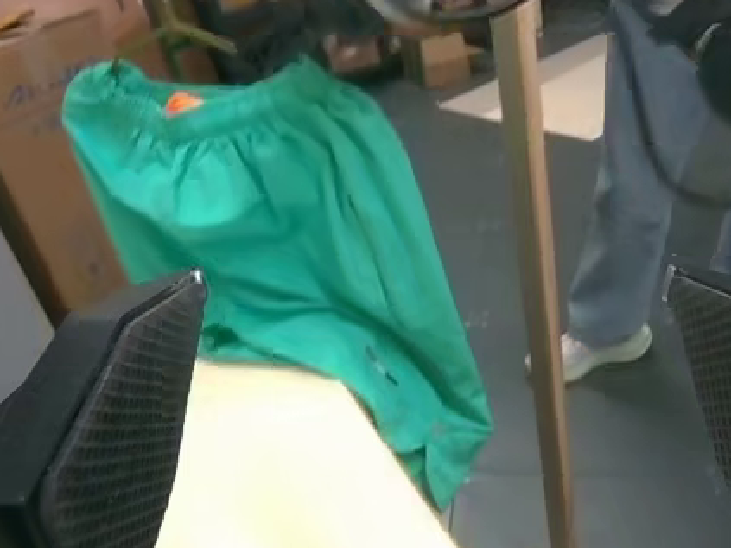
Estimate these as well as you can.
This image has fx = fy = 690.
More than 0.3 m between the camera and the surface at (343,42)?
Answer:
yes
